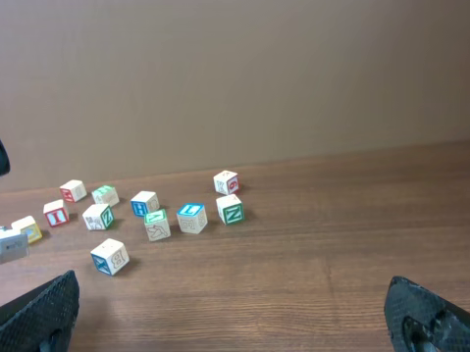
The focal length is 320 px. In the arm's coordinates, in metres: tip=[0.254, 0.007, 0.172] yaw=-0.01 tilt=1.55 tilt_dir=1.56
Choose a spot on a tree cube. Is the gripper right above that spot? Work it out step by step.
Tree cube: at (155, 219)
Going straight down, the gripper lands: below the image
Error right in the image: about -0.132 m
Error up in the image: about 0.302 m
Image right, in the arm's axes = (cos(yaw), sin(yaw)) = (cos(-0.01), sin(-0.01)) = (1.000, -0.010)
Image up, in the arm's axes = (-sin(yaw), cos(yaw)) = (0.010, 1.000)
Move = error right * image right + error up * image up = -0.132 * (1.000, -0.010) + 0.302 * (0.010, 1.000) = (-0.129, 0.303) m
Target = tip + move = (0.254, 0.007) + (-0.129, 0.303) = (0.125, 0.310) m
Length of the move = sqrt((-0.129)^2 + 0.303^2) = 0.329 m
Lined up (within 0.02 m)? 0.329 >= 0.02, so no
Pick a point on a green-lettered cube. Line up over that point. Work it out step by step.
Green-lettered cube: at (99, 214)
Going straight down, the gripper lands: below the image
Error right in the image: about -0.227 m
Error up in the image: about 0.336 m
Image right, in the arm's axes = (cos(yaw), sin(yaw)) = (cos(-0.01), sin(-0.01)) = (1.000, -0.010)
Image up, in the arm's axes = (-sin(yaw), cos(yaw)) = (0.010, 1.000)
Move = error right * image right + error up * image up = -0.227 * (1.000, -0.010) + 0.336 * (0.010, 1.000) = (-0.224, 0.338) m
Target = tip + move = (0.254, 0.007) + (-0.224, 0.338) = (0.030, 0.345) m
Length of the move = sqrt((-0.224)^2 + 0.338^2) = 0.405 m
Already lined up (within 0.02 m)? 0.405 >= 0.02, so no
